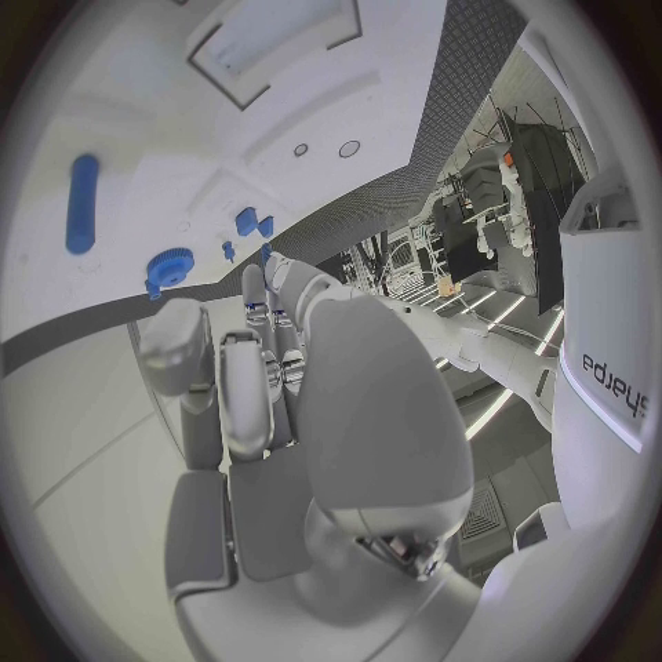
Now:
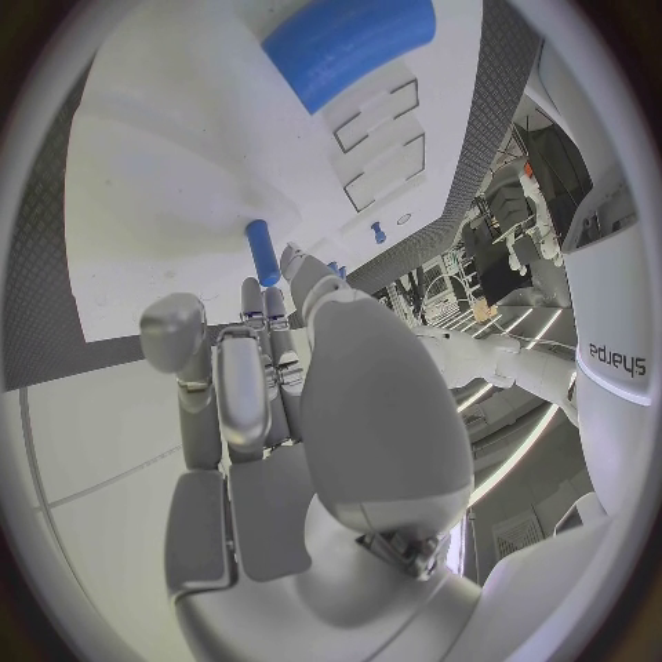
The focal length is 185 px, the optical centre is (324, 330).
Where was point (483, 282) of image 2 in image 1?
[449, 259]
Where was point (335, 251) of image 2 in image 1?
[251, 193]
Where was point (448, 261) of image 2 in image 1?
[417, 234]
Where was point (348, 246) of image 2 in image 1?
[269, 185]
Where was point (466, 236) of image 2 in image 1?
[437, 212]
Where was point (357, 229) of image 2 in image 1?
[277, 158]
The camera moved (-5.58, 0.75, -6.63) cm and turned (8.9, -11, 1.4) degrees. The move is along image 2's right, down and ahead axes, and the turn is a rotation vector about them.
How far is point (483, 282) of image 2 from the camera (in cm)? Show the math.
In image 1: (449, 259)
Lens distortion: too large to triangulate
Depth by eye ≈ 214.0 cm
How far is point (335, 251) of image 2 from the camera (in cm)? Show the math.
In image 1: (251, 193)
Lens distortion: too large to triangulate
Depth by eye ≈ 24.4 cm
